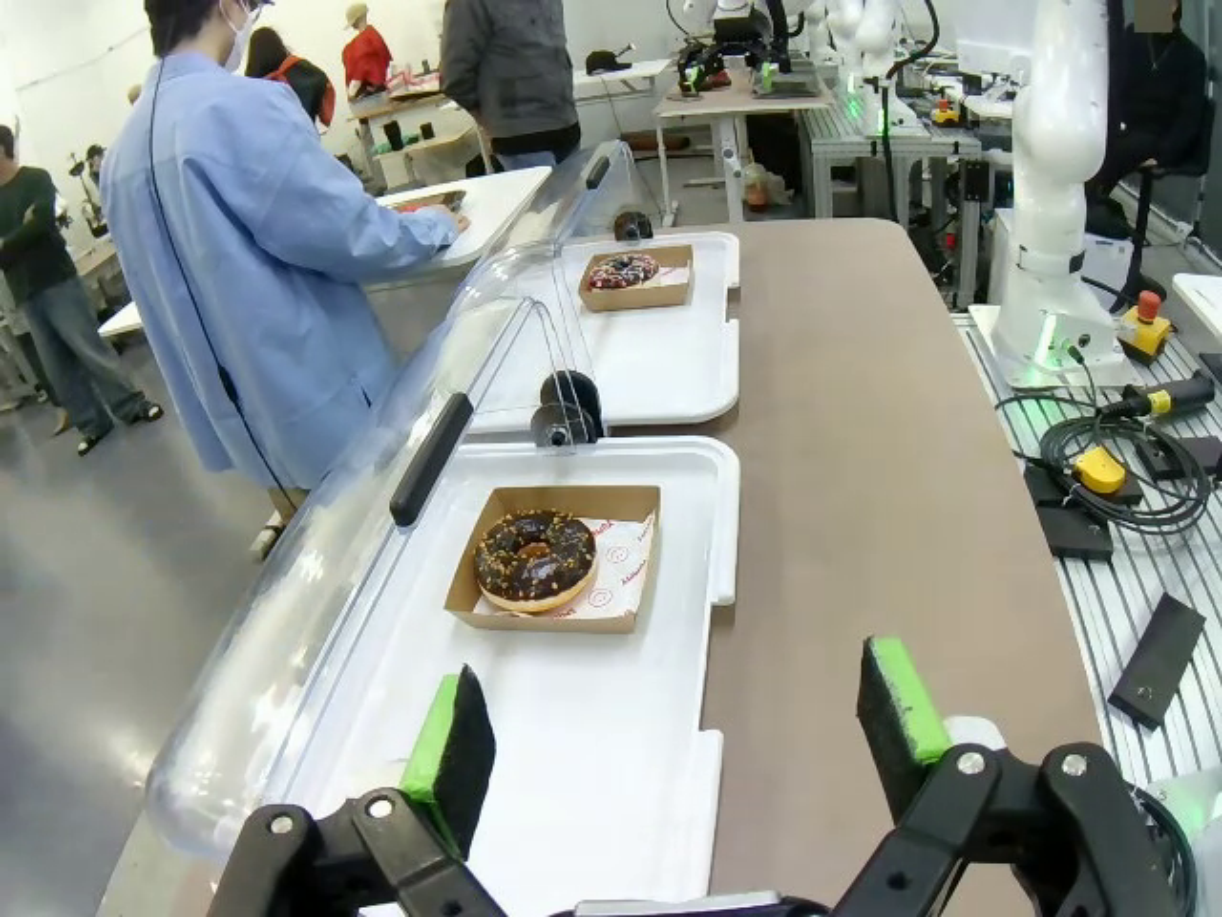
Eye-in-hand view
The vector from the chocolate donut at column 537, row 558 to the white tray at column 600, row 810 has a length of 0.20 m.
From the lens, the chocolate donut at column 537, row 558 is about 0.51 m away.
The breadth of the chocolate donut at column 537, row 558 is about 0.09 m.
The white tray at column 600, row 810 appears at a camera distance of 0.37 m.
